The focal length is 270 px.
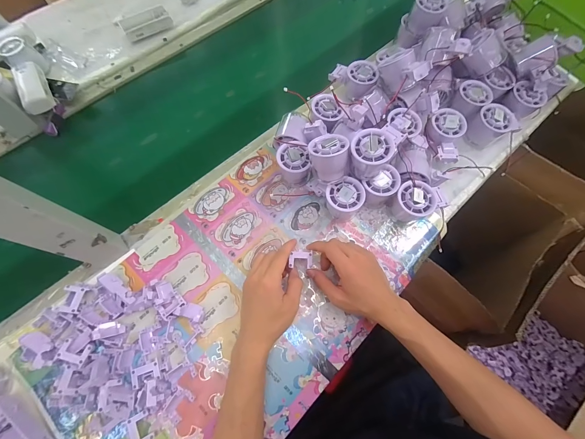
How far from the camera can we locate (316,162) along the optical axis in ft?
1.289

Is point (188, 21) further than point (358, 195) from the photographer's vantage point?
Yes

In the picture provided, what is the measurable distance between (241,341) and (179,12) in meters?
0.730

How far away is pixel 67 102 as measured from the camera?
0.529 metres

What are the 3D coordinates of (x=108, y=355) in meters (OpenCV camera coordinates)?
(-0.250, 0.185, 0.363)

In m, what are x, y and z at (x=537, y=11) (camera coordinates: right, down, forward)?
(0.498, -0.423, 0.545)

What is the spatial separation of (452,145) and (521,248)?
45.5 centimetres

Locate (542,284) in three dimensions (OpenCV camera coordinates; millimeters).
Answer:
(529, 137, 566)

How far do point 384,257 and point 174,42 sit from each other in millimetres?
640

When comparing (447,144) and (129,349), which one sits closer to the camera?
(129,349)

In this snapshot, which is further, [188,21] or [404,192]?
[188,21]

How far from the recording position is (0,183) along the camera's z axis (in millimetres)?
246

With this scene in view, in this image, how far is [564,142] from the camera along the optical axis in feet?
2.992

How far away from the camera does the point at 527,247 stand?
690 mm

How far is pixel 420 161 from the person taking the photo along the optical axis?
442 millimetres

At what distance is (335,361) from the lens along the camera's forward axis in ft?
1.266

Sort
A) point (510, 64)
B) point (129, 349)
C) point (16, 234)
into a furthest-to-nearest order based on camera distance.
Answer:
point (510, 64) → point (129, 349) → point (16, 234)

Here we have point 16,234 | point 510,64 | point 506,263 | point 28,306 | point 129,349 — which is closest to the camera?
point 16,234

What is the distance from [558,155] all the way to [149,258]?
130.7 centimetres

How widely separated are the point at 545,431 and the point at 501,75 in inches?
21.18

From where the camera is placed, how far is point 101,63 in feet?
1.840

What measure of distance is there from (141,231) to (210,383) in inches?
10.02

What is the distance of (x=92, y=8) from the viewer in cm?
64.3
